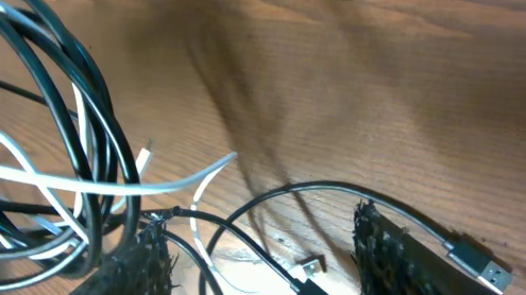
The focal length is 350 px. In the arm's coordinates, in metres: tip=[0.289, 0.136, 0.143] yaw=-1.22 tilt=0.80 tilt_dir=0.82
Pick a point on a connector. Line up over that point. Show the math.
Connector: at (471, 258)
Going straight down, the gripper lands at: (347, 230)
Error right in the picture ≈ 0.069 m
Error up in the picture ≈ -0.013 m
Picture right, in the arm's axes = (cos(yaw), sin(yaw)) = (cos(-1.22), sin(-1.22)) = (0.344, -0.939)
Picture up, in the arm's axes = (-sin(yaw), cos(yaw)) = (0.939, 0.344)
Move = error right × picture right + error up × picture up = 0.069 × (0.344, -0.939) + (-0.013) × (0.939, 0.344) = (0.012, -0.069) m
Target = tip + move = (0.289, 0.136) + (0.012, -0.069) = (0.301, 0.067) m
Distance to move = √(0.012² + (-0.069)²) = 0.070 m
Already lined up (within 0.02 m)? 0.070 ≥ 0.02, so no
